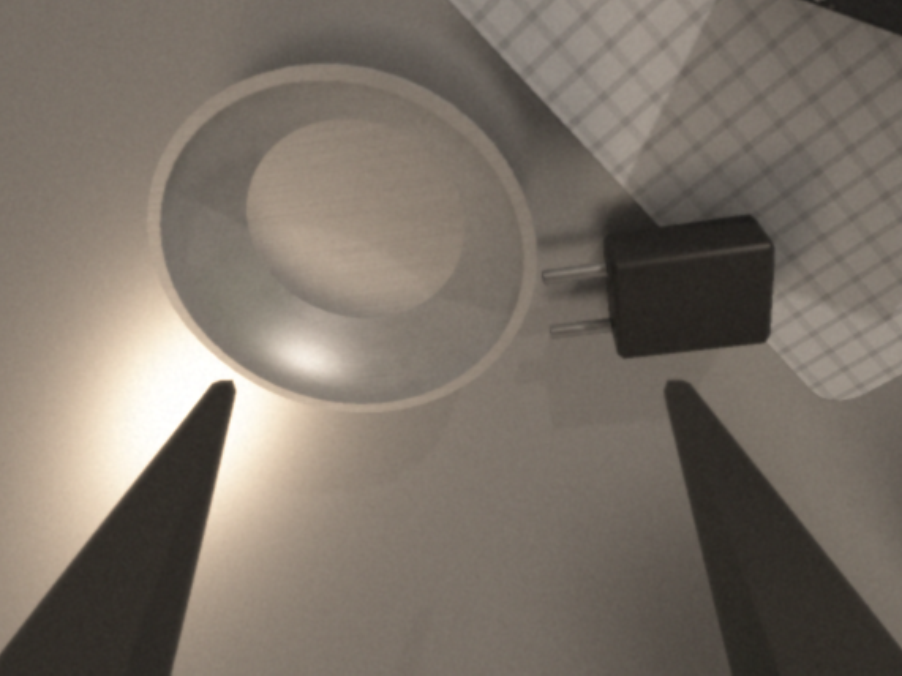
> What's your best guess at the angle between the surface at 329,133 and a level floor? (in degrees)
Around 0°.
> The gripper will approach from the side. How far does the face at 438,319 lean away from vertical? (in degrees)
Around 48°.
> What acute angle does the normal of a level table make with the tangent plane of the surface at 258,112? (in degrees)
Around 40°.
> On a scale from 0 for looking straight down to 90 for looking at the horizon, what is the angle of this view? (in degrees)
Around 36°.
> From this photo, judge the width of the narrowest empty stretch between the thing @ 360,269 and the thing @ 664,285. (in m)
Around 0.010 m.
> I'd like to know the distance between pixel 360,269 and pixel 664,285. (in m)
Around 0.085 m.
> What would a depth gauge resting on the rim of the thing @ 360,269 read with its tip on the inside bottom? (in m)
Around 0.022 m.
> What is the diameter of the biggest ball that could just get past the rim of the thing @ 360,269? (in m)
Around 0.094 m.
